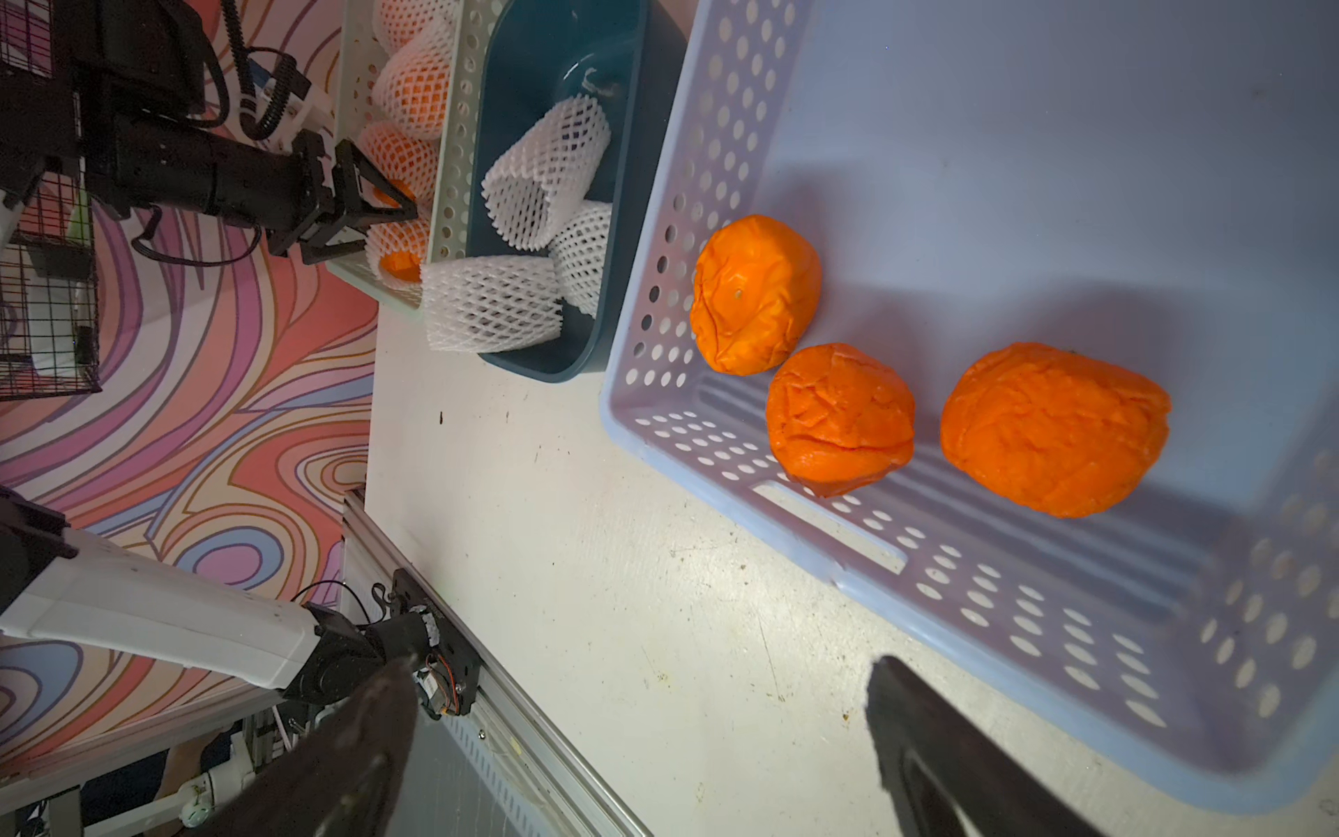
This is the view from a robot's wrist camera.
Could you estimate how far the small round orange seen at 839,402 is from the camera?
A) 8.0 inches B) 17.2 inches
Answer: A
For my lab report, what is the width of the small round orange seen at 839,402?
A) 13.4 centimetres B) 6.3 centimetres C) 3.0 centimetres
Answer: B
